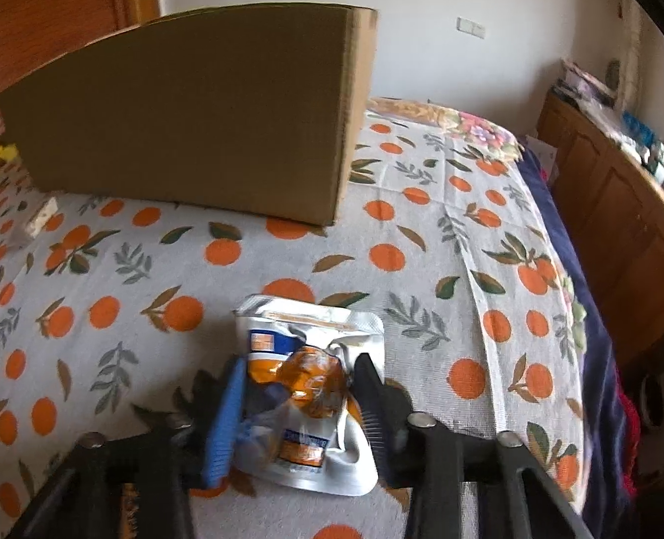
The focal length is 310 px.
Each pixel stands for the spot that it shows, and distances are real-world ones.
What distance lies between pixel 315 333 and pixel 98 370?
10.7cm

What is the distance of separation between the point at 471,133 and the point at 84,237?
3.725ft

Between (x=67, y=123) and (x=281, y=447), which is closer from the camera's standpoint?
(x=281, y=447)

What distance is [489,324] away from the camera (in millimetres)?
148

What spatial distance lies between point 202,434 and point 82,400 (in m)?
0.09

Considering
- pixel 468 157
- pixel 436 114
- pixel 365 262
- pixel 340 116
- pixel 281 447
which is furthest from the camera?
pixel 436 114

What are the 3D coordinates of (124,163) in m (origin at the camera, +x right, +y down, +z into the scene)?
(-0.134, -0.073, 0.158)

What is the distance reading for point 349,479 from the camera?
91 mm

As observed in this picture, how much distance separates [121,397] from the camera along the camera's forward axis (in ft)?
0.34

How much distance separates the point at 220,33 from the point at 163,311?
13.4 cm

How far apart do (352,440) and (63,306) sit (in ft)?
0.56

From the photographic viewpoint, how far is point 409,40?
1.38m

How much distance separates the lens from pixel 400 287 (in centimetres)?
15.8

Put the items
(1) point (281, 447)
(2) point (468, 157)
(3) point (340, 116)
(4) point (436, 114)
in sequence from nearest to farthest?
(1) point (281, 447)
(3) point (340, 116)
(2) point (468, 157)
(4) point (436, 114)

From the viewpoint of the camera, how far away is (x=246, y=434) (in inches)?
3.71

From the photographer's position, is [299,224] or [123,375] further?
[299,224]

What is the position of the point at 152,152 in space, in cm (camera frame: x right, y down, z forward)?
(-10.5, -7.2, 15.0)

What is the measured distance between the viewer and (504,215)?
0.21 meters

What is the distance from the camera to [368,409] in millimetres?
91

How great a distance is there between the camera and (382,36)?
138.7 cm

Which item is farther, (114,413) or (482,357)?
(482,357)

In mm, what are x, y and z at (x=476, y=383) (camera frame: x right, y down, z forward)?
(70, 53, 127)

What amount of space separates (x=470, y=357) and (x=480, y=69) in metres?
1.97
